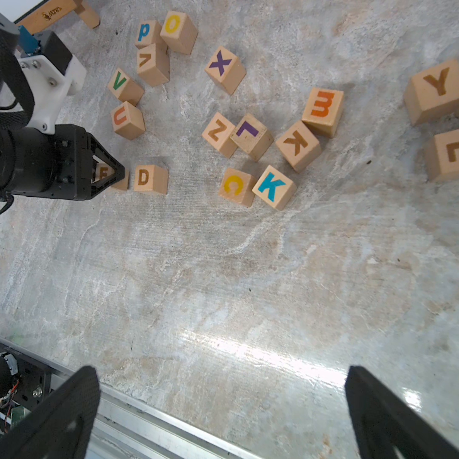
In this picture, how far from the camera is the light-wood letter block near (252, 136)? 10.3 in
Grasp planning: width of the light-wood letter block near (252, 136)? 1.5 in
